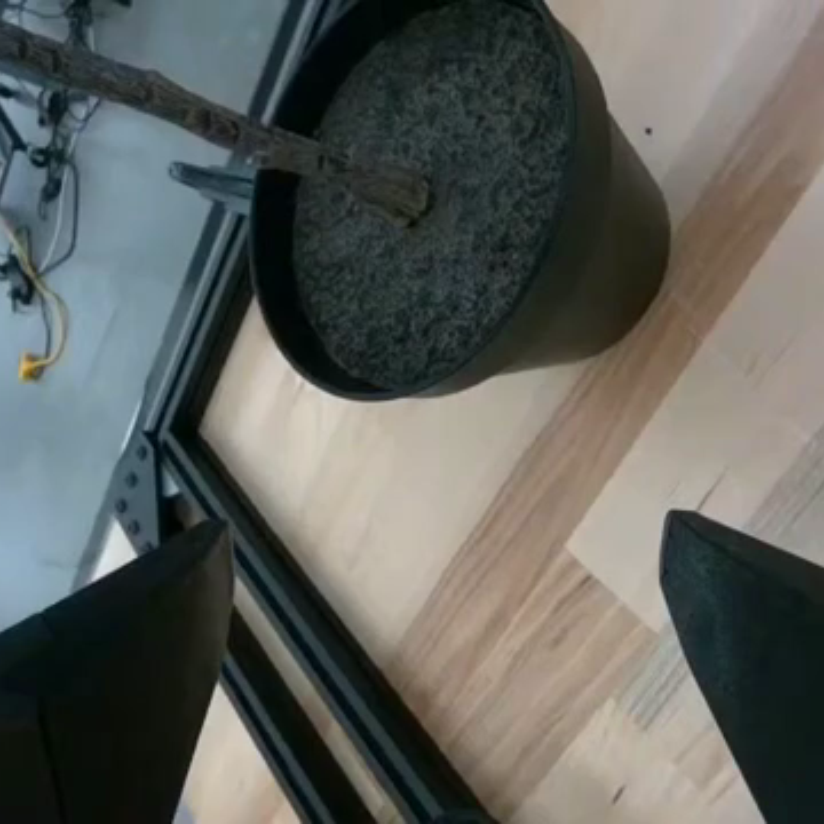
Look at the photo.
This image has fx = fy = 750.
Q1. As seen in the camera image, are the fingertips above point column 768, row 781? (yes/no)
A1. Yes.

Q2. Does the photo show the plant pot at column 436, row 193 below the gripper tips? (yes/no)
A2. No.

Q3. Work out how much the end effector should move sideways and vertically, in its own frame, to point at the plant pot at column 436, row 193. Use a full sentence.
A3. The sideways and vertical offset from the gripper's axis to the plant pot at column 436, row 193 is 0.007 meters to the right and 0.044 meters up.

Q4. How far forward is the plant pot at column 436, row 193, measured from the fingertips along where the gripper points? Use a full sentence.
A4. The approach depth from the fingertips to the plant pot at column 436, row 193 is about 0.127 meters.

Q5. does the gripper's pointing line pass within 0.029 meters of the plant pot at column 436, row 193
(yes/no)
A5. No

